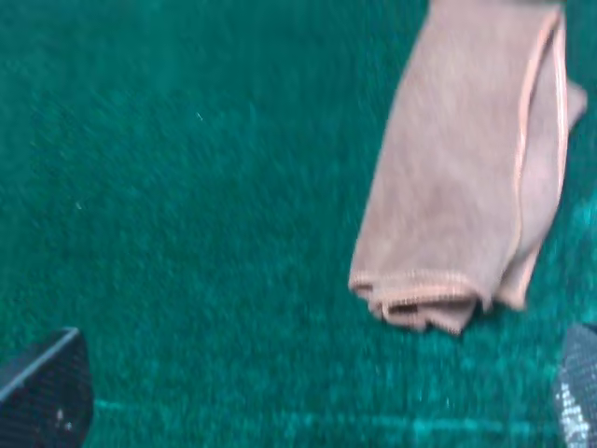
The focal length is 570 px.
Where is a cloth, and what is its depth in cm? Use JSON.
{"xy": [466, 187], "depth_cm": 29.8}
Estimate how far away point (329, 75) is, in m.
0.32
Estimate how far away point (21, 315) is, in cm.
31.3
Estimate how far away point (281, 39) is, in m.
0.33
